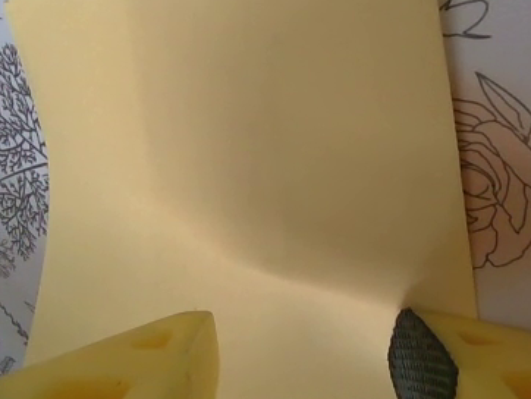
What vertical correction in the tool frame aligns the tool tip with the paper at x=250, y=132? Round it. Answer in a sentence. In the tool frame, the up-or-down offset from the tool line to the paper at x=250, y=132 is 1 in up.
Is the paper at x=250, y=132 right of the gripper or left of it? Answer in a sentence. With respect to the fingers, the paper at x=250, y=132 is located on the left.
